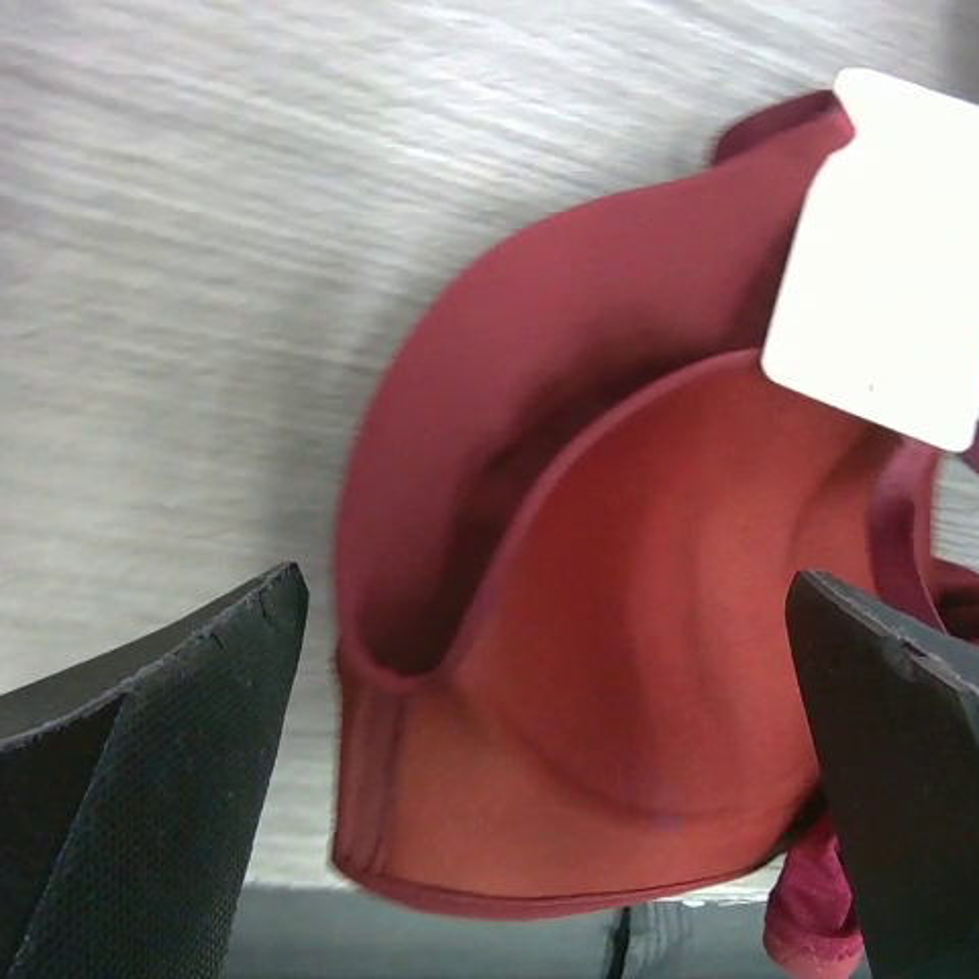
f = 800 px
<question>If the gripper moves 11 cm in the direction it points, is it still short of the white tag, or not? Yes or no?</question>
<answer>no</answer>
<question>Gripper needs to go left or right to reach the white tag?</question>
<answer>right</answer>
